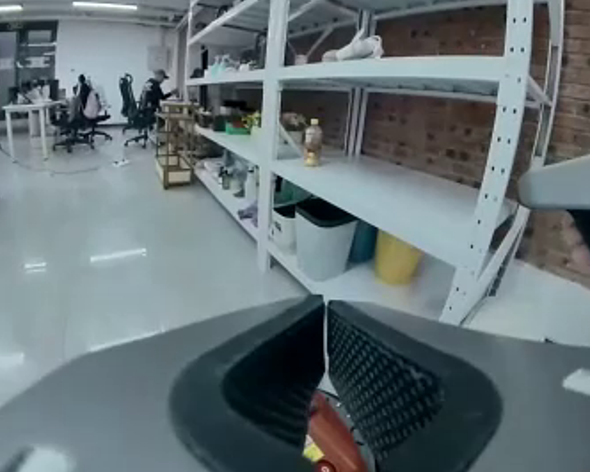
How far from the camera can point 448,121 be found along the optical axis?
1.059 meters

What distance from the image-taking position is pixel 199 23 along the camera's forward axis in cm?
262.9

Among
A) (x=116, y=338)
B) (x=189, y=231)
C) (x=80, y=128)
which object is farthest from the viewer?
(x=80, y=128)

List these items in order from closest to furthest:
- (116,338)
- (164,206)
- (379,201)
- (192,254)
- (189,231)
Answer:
(379,201)
(116,338)
(192,254)
(189,231)
(164,206)

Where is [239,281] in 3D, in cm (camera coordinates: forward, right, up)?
(139.0, -28.3, -23.3)

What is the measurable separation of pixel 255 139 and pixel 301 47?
840 millimetres

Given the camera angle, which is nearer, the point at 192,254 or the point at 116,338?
the point at 116,338

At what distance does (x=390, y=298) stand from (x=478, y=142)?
0.784 metres

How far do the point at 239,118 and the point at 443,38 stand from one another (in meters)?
1.666

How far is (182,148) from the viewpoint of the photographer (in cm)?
270.0

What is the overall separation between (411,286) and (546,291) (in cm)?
55.1

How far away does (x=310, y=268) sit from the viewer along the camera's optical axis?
1.111 metres

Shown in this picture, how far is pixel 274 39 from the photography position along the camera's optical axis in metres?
0.956

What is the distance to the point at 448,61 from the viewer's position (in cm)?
43.7

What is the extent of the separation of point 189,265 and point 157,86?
148.43 inches

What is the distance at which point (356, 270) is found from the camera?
1197 millimetres

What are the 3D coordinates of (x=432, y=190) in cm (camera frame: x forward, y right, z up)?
(96.0, 53.9, 16.1)

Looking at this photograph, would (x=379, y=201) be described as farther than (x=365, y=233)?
No

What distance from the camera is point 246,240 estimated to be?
175.0cm

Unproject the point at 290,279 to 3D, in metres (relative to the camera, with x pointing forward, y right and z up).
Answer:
(1.424, -0.024, -0.227)

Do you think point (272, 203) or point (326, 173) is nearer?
point (326, 173)

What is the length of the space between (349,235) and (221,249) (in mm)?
881

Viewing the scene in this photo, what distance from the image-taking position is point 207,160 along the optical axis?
2.431 meters
